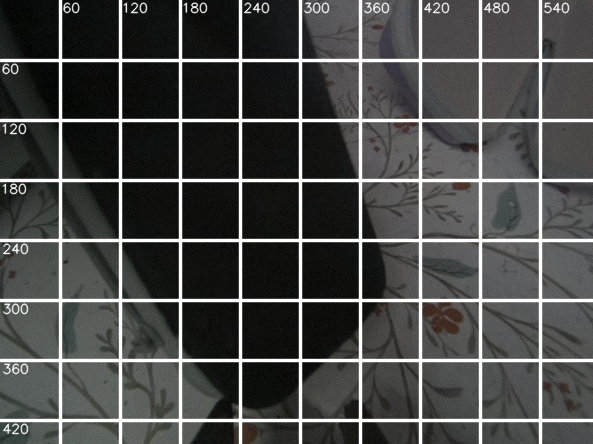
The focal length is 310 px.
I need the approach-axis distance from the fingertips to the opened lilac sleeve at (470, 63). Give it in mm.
About 142 millimeters
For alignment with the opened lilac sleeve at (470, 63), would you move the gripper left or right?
Right
